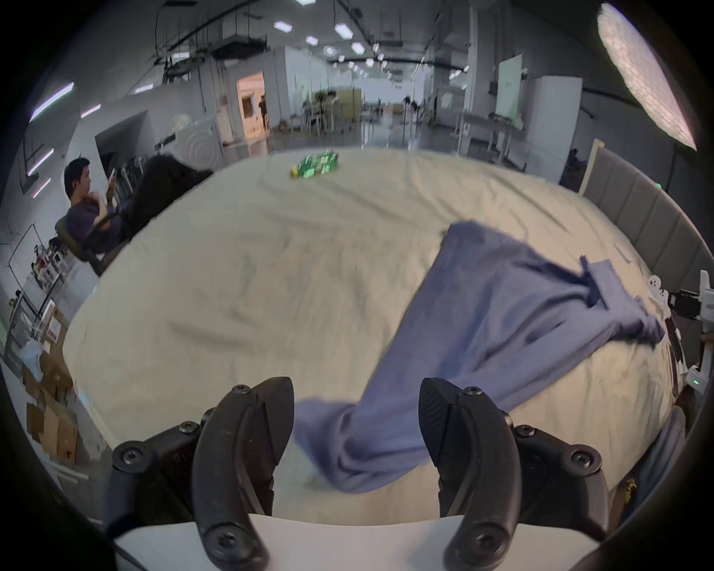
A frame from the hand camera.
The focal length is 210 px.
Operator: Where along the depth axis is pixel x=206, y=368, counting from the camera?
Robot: ~0.19 m.
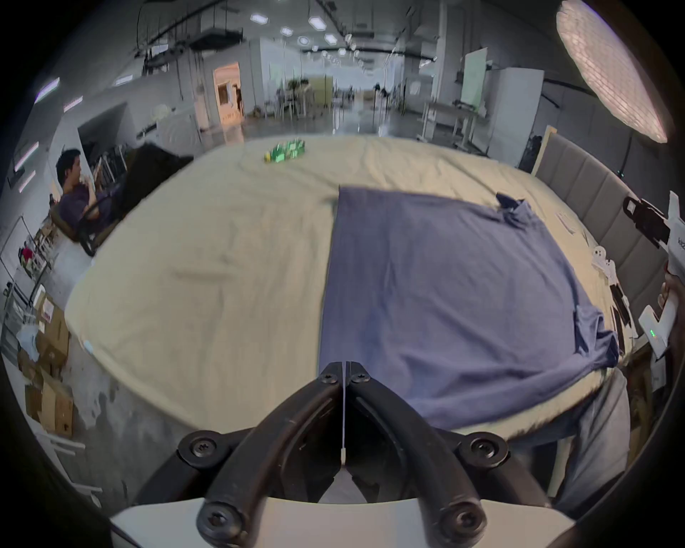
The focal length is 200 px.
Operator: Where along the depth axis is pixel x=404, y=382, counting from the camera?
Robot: ~0.20 m.
